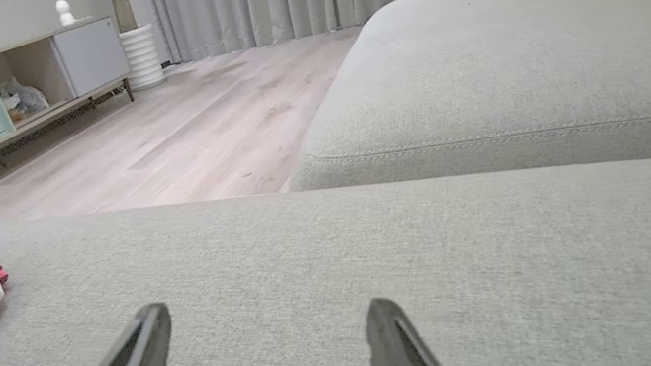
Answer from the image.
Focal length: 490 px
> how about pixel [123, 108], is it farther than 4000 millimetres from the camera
no
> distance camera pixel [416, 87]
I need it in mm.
636 millimetres
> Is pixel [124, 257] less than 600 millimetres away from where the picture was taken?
yes
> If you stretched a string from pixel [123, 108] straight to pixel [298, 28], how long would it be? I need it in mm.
1462 millimetres
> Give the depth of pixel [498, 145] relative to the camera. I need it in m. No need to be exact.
0.53 metres
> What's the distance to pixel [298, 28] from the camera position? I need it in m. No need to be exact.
3.76 metres
